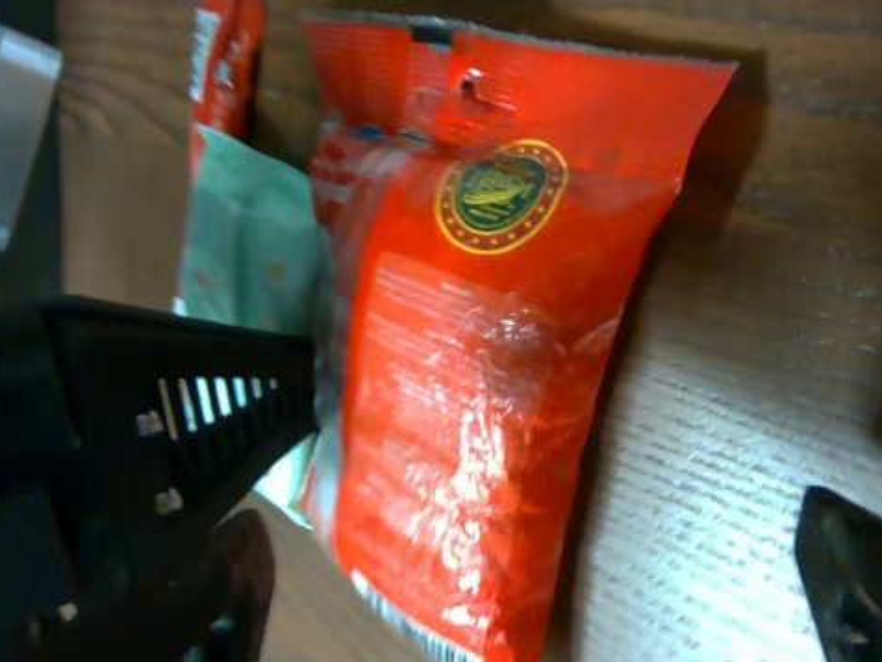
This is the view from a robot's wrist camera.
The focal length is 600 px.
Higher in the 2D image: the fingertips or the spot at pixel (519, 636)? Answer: The fingertips.
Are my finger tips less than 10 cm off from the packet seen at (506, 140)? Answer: Yes.
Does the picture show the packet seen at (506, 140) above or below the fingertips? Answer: Above.
